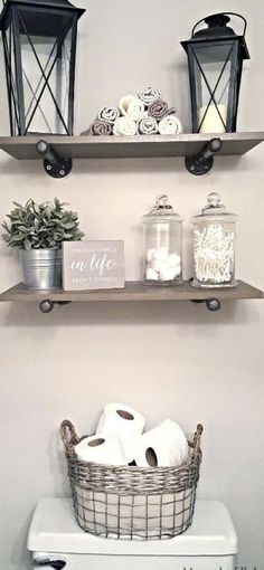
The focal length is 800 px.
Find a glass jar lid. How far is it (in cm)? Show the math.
Position in the image: (215, 210)
Opposite edges: (201, 209), (235, 214)
Span in the image = √((235 − 201)² + (214 − 209)²) = 34 px
Real span ≈ 7.6 cm
Depth = focal length × real span ÷ span in the image = 800 × 7.6 ÷ 34 = 178.8 cm
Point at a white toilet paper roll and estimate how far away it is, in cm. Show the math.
Position in the image: (122, 426)
Opposite edges: (109, 404), (133, 458)
Span in the image = √((133 − 109)² + (458 − 404)²) = 59 px
Real span ≈ 14.1 cm
Depth = focal length × real span ÷ span in the image = 800 × 14.1 ÷ 59 = 191.2 cm
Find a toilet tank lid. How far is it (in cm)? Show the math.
Position in the image: (82, 542)
Opposite edges: (28, 533), (236, 538)
Span in the image = √((236 − 28)² + (538 − 533)²) = 208 px
Real span ≈ 47.3 cm
Depth = focal length × real span ÷ span in the image = 800 × 47.3 ÷ 208 = 181.9 cm
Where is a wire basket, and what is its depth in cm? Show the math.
Position in the image: (132, 494)
Opposite edges: (71, 485), (194, 502)
Span in the image = √((194 − 71)² + (502 − 485)²) = 124 px
Real span ≈ 27.6 cm
Depth = focal length × real span ÷ span in the image = 800 × 27.6 ÷ 124 = 178.1 cm
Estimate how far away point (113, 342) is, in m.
1.970
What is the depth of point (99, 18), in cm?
191.6
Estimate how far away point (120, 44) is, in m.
1.918
